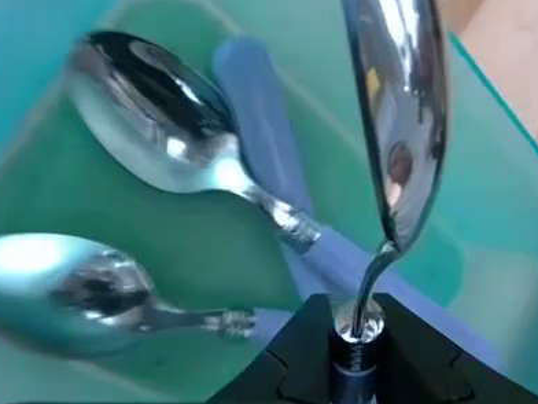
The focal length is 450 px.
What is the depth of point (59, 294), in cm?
12.0
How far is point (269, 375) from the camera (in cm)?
6.6
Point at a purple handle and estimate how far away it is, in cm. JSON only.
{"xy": [335, 256], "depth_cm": 14.8}
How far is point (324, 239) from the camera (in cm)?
14.7
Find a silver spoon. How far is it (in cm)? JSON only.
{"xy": [58, 289], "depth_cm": 12.0}
